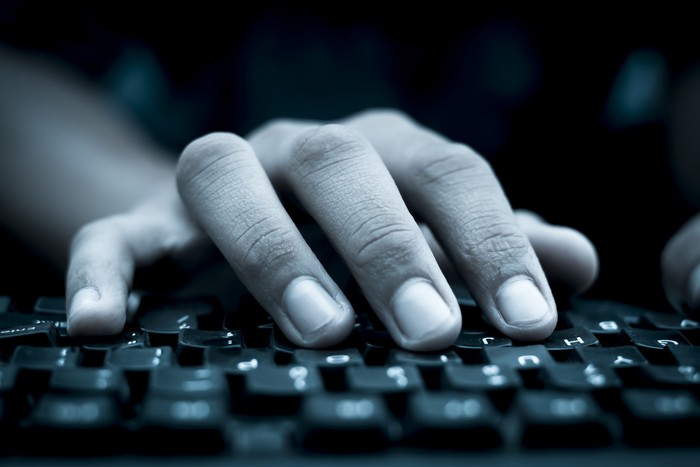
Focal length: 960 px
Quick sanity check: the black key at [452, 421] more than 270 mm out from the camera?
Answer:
no
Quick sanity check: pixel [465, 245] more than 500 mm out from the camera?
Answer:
no
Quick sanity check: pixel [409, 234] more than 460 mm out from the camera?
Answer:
no
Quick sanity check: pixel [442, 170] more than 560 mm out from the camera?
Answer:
no
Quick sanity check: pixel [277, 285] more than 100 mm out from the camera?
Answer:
yes
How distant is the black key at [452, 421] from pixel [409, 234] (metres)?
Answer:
I get 0.059 m.
